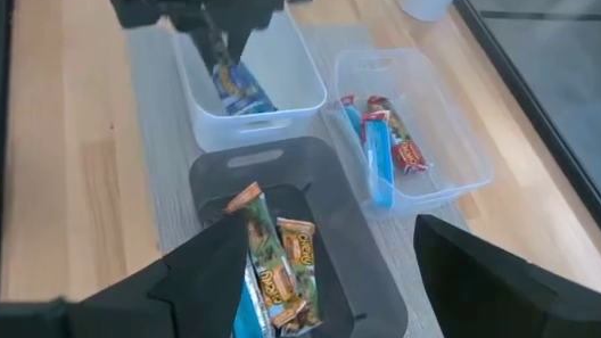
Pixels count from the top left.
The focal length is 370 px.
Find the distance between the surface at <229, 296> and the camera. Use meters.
0.096
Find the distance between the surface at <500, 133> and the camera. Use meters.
0.575
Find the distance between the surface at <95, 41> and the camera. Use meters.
0.448
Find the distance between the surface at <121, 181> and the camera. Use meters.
0.368
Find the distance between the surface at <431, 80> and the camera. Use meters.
0.591
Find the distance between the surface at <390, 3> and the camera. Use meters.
0.675
